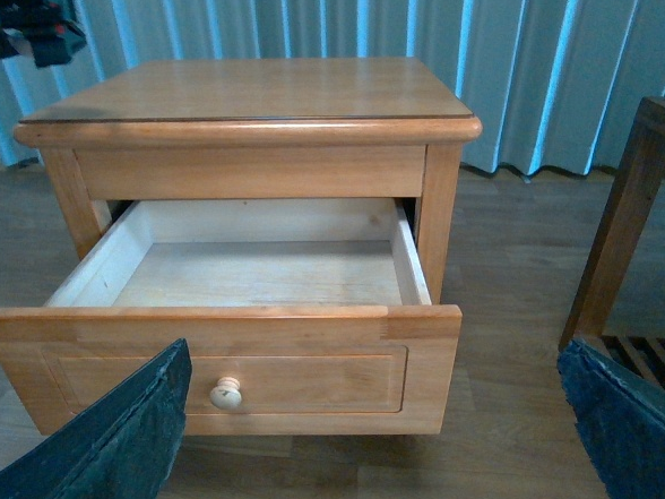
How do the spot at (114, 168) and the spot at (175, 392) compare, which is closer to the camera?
Should be the spot at (175, 392).
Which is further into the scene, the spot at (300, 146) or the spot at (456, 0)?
The spot at (456, 0) is the farther one.
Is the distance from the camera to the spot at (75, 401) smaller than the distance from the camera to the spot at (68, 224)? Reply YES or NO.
YES
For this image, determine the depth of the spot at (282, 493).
Looks like 0.623 metres.
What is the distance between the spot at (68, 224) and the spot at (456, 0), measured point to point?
Just about 1.218 metres.
